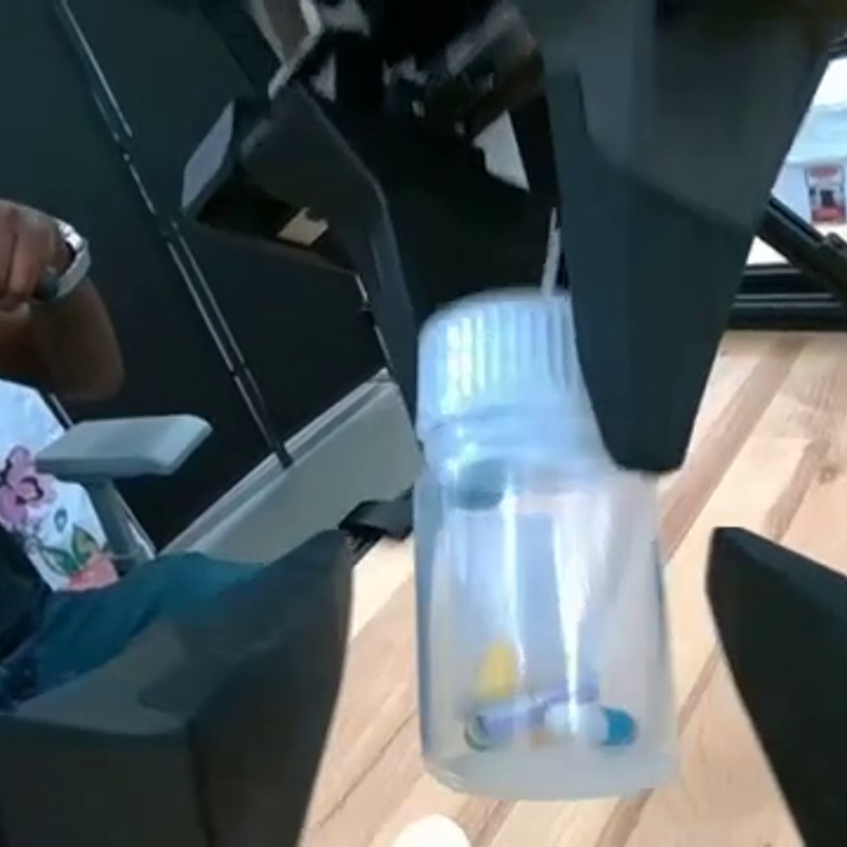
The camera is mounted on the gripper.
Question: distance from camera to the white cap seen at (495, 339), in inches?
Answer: Its depth is about 3.9 inches.

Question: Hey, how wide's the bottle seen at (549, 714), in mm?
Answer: 30 millimetres, roughly.

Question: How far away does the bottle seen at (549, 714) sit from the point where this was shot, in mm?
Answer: 86 millimetres.

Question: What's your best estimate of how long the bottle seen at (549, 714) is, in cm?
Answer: Maybe 6.2 centimetres.

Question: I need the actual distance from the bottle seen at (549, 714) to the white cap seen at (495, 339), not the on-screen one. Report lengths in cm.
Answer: Looks like 4.6 centimetres.

